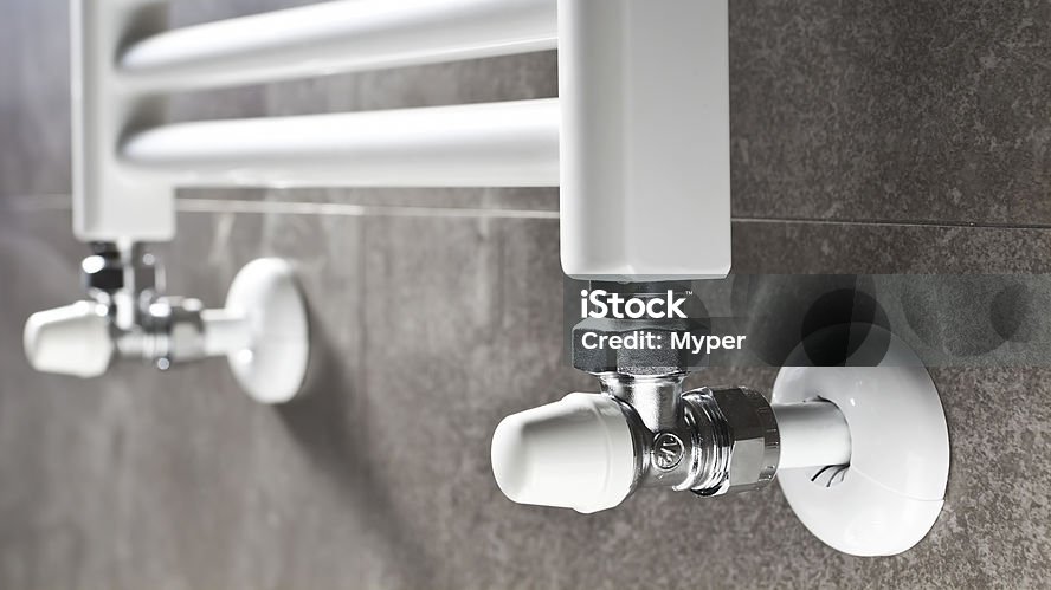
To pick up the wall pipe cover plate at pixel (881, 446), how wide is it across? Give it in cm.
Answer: 5.4 cm
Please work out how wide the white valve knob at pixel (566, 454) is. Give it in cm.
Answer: 3.1 cm
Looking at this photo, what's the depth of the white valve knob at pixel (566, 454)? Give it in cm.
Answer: 39.6 cm
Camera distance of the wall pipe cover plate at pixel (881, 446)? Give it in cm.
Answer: 42.8 cm
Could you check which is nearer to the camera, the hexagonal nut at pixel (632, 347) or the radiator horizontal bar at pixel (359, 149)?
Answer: The hexagonal nut
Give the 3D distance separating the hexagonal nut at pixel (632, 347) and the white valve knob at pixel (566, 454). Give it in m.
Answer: 0.033 m
